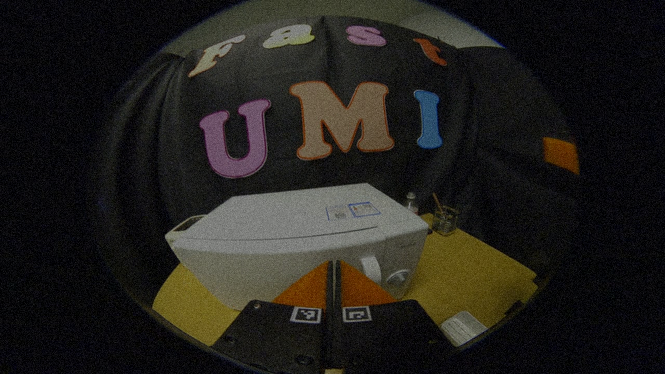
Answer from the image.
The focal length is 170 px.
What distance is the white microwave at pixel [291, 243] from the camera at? Roughly 0.175 metres.
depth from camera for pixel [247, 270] Roughly 0.164 metres.
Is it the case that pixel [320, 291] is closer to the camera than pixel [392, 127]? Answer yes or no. Yes.
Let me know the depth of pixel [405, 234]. Roughly 0.184 metres.
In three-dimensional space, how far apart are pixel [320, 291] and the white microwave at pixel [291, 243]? Roughly 0.094 metres.
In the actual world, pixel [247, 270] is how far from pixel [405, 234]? Roughly 0.203 metres.
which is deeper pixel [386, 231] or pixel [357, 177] Pixel [357, 177].
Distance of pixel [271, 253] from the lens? Roughly 0.161 metres.
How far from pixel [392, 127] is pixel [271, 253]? Roughly 0.574 metres.
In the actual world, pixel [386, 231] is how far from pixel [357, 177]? Roughly 0.401 metres.
